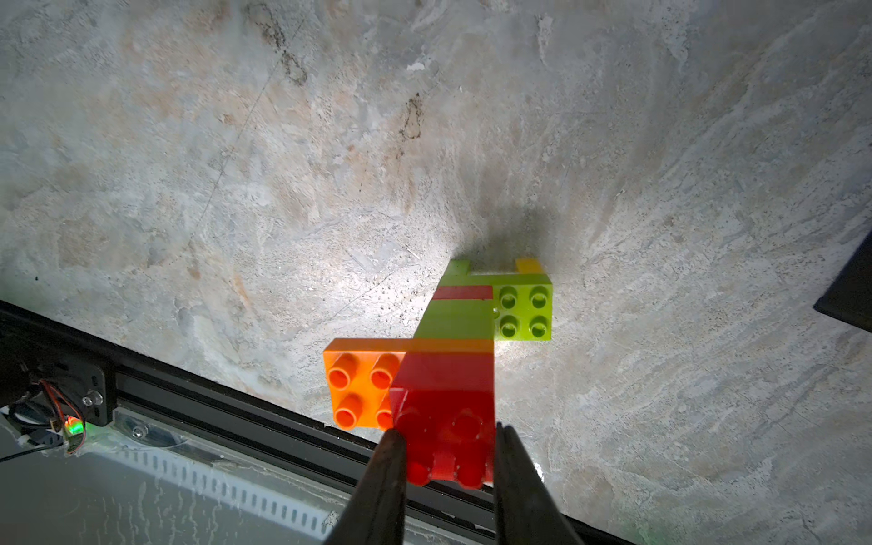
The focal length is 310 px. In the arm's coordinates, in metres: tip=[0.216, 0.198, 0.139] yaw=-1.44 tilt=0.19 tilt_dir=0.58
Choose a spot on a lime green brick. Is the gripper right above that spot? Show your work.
Lime green brick: pixel (455, 319)
Going straight down, the gripper lands at: (446, 444)
Gap right in the picture ≈ 0.000 m
Gap up in the picture ≈ 0.017 m
Picture right, in the arm's axes = (cos(yaw), sin(yaw)) = (cos(-1.44), sin(-1.44)) = (0.130, -0.991)
Picture up, in the arm's axes = (-sin(yaw), cos(yaw)) = (0.991, 0.130)
Move = gap right × picture right + gap up × picture up = 0.000 × (0.130, -0.991) + 0.017 × (0.991, 0.130) = (0.017, 0.002) m
Goal = tip + move = (0.216, 0.198) + (0.017, 0.002) = (0.233, 0.200) m
Distance to move = √(0.017² + 0.002²) = 0.017 m
Lined up (within 0.02 m)? 0.017 < 0.02, so yes
